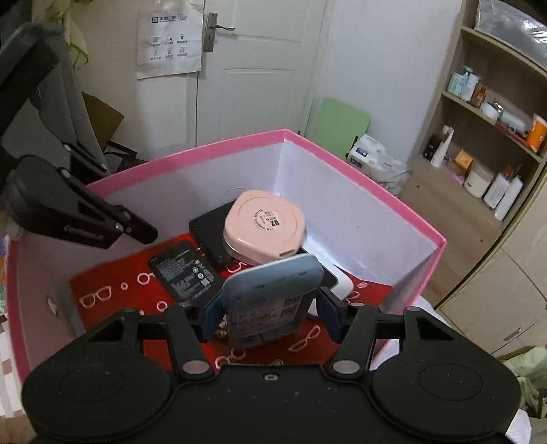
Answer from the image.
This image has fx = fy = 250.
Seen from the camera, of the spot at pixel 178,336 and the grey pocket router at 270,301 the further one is the grey pocket router at 270,301.
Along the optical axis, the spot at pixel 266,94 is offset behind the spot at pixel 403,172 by 21.3cm.
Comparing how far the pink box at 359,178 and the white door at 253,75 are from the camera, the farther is the white door.
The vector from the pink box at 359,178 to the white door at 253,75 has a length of 125.5cm.
